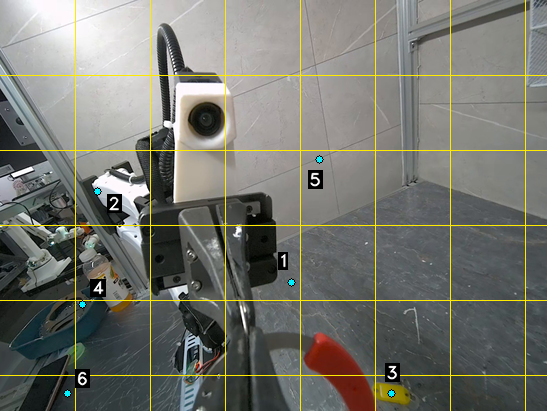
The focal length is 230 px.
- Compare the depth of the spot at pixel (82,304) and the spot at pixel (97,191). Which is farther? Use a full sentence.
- Between the spot at pixel (82,304) and the spot at pixel (97,191), the one lying at greater depth is the spot at pixel (82,304).
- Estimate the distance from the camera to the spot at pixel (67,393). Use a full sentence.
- The z-distance from the camera to the spot at pixel (67,393) is 472 mm.
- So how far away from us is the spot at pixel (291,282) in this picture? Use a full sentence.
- Measured from the camera, the spot at pixel (291,282) is 597 mm away.
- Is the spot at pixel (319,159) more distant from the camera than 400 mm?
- Yes.
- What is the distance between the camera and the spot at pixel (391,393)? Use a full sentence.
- In this image, the depth of the spot at pixel (391,393) is roughly 359 mm.
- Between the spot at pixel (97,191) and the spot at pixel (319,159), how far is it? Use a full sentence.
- The 3D distance between the spot at pixel (319,159) and the spot at pixel (97,191) comes to 635 mm.
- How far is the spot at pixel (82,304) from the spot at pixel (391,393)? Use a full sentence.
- Taking depth into account, the spot at pixel (82,304) and the spot at pixel (391,393) are 826 mm apart.
